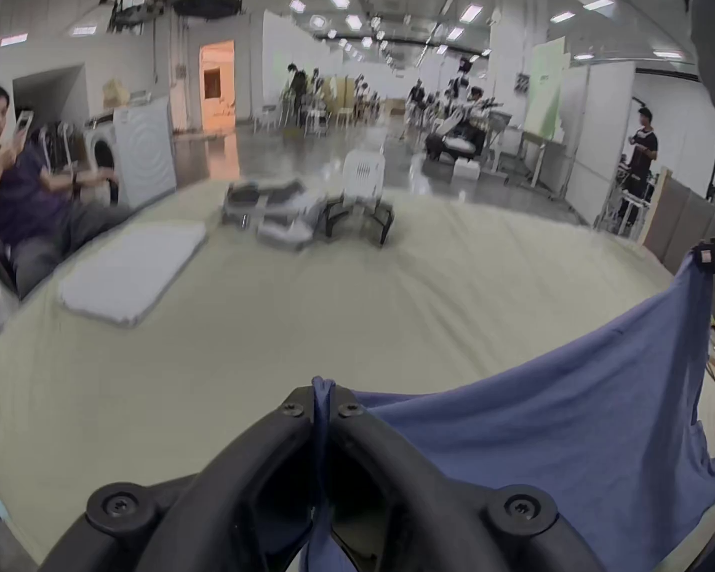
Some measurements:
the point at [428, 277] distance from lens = 0.51 m
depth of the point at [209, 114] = 5.38 m
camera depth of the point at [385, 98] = 5.62 m
